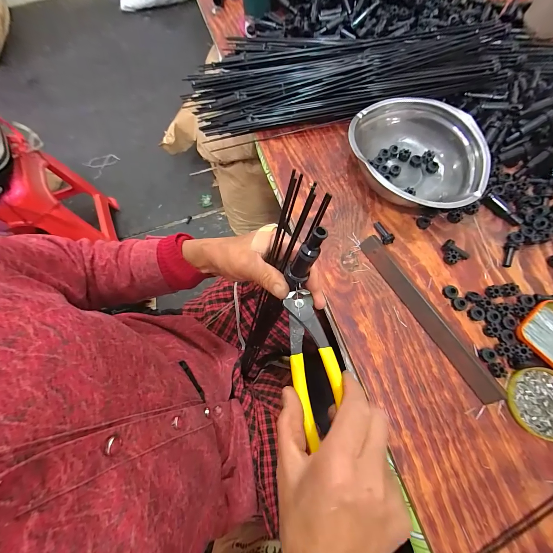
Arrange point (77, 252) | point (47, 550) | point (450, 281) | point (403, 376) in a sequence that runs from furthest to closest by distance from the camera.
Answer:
1. point (450, 281)
2. point (403, 376)
3. point (77, 252)
4. point (47, 550)

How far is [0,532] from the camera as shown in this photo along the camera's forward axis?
124mm

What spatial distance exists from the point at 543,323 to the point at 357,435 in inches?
14.39

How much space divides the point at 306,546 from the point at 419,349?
0.276 m

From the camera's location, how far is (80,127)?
63.42 inches

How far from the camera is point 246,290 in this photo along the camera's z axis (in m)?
0.524

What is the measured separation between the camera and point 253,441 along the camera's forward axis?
43.6cm

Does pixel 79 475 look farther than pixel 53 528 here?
Yes

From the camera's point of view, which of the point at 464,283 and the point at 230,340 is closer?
the point at 464,283

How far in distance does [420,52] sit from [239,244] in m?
0.508

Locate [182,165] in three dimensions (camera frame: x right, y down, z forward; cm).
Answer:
(-51.0, -60.4, 147.6)

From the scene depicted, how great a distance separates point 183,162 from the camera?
146.6 centimetres

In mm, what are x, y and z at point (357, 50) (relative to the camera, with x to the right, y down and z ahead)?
(145, -405, 486)

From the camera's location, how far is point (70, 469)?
6.22 inches

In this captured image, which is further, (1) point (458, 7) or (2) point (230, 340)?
(1) point (458, 7)

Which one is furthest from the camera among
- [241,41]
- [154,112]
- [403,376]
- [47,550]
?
[154,112]

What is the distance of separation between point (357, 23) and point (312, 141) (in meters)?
0.312

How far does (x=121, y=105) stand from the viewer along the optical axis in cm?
164.2

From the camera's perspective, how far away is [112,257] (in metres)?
0.339

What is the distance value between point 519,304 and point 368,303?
0.210 m

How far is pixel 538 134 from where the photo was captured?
464 mm

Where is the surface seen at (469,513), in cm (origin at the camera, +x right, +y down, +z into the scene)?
(22.5, 27.7, 31.6)

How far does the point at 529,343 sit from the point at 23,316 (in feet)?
1.799
